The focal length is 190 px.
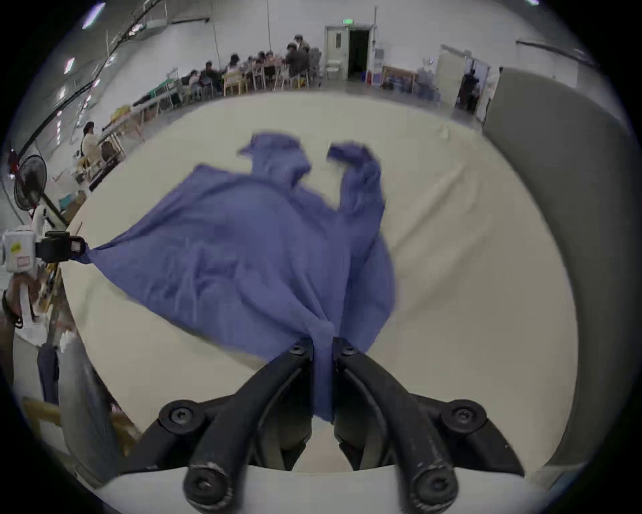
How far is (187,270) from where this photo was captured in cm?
23.6

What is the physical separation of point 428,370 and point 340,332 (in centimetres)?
10.9

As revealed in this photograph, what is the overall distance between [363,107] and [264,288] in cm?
84.9

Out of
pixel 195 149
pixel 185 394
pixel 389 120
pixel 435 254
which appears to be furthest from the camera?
pixel 389 120

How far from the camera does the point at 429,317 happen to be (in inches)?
7.59

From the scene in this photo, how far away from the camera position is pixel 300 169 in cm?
33.3

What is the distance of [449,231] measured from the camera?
263 mm

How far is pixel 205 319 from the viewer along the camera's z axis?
0.660ft

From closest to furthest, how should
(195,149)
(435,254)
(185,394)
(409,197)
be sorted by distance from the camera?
(185,394) → (435,254) → (409,197) → (195,149)

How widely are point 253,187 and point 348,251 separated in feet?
0.690

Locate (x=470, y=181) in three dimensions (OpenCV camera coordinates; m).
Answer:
(0.372, -0.187, 0.352)

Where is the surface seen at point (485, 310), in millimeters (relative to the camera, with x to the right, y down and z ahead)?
(225, 73, 190)

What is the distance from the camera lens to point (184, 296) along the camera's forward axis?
0.707 ft

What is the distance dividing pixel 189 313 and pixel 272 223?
0.174m

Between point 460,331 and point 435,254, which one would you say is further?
point 435,254

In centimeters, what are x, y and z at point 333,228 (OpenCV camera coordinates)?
(1.8, -4.2, 26.8)

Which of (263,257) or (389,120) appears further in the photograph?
(389,120)

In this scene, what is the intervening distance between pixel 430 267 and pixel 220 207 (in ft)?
1.129

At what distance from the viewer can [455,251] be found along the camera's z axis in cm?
24.2

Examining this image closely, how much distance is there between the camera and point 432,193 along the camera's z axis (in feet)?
1.031

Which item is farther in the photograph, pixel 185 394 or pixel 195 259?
pixel 195 259

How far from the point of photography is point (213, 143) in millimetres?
466

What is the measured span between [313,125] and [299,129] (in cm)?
5.5
